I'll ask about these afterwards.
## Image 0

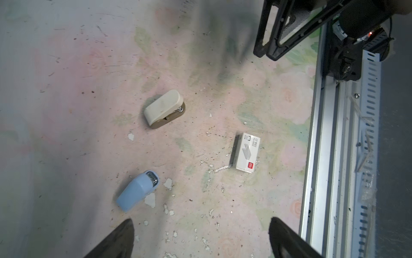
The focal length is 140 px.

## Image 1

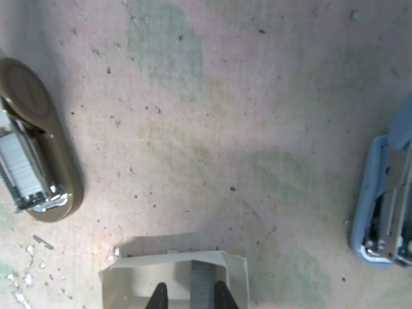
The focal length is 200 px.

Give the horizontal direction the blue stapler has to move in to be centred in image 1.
left
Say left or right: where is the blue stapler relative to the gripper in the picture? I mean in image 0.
left
